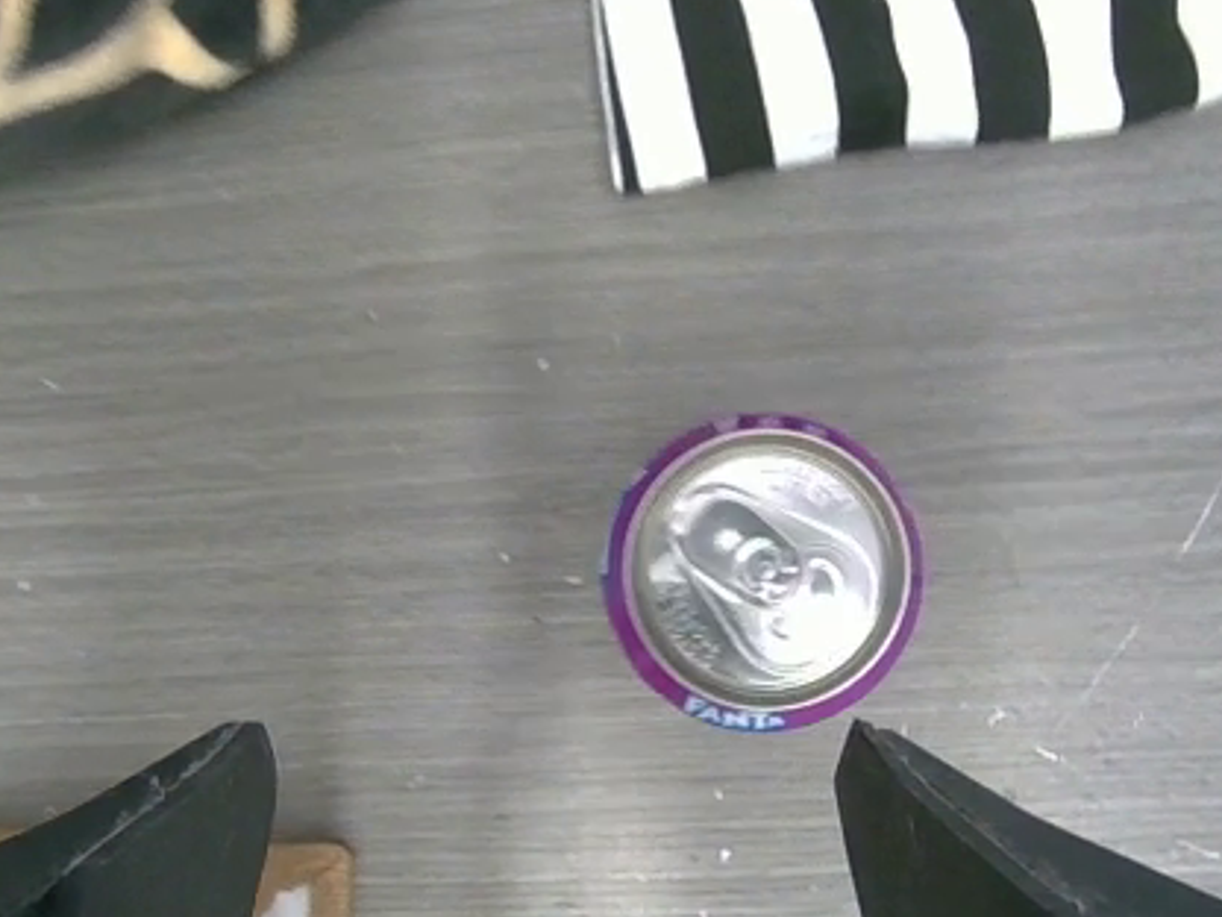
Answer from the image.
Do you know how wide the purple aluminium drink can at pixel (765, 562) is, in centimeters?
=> 6.1 cm wide.
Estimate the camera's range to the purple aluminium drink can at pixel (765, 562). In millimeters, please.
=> It's roughly 222 mm from the lens.
